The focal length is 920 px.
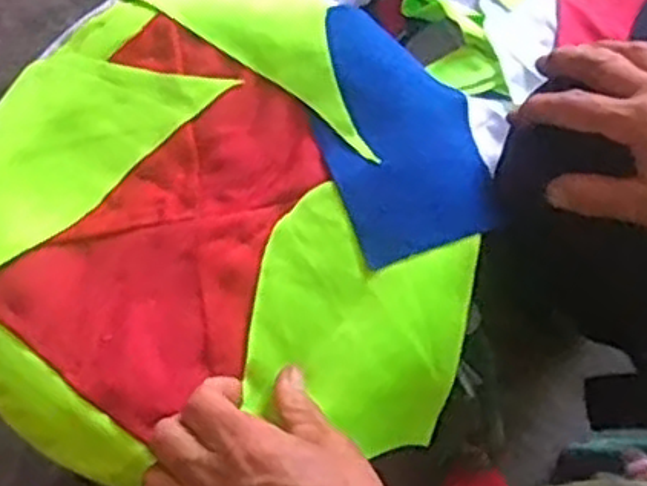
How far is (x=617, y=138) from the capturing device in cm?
45.7

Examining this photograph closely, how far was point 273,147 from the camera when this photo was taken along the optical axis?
1.687ft

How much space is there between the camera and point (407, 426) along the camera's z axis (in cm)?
49.0

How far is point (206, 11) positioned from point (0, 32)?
590 millimetres

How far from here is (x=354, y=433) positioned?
1.586ft

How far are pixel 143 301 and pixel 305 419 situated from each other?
4.36 inches

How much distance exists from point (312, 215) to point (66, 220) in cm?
13.6

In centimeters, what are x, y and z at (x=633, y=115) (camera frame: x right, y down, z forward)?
(15.2, -6.2, 44.9)

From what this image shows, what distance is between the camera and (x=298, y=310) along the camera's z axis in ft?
1.60

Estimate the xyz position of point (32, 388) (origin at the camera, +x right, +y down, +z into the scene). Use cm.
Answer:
(-15.3, 7.6, 48.7)

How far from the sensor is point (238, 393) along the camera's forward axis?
477 mm

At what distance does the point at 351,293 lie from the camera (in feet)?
1.61

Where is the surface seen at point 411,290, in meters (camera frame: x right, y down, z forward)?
(0.047, 0.025, 0.491)

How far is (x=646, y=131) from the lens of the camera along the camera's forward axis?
44.6 centimetres

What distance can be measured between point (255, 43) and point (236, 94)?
32 mm

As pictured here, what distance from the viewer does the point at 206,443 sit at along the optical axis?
43.0 centimetres
